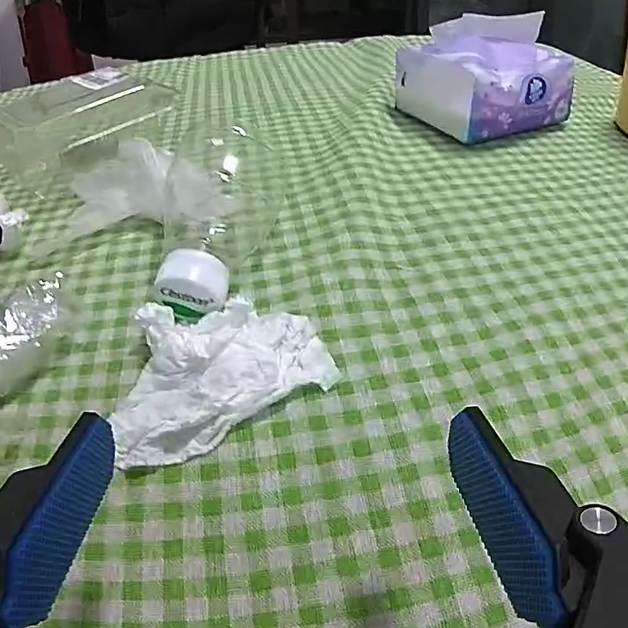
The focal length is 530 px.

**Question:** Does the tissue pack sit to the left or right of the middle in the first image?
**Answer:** Right.

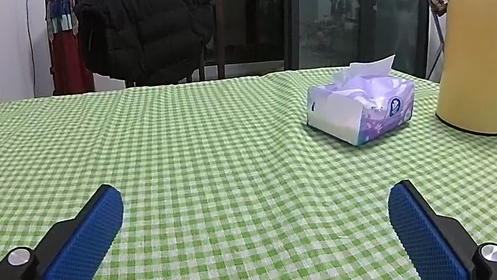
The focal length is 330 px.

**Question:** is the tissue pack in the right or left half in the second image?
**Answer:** Right.

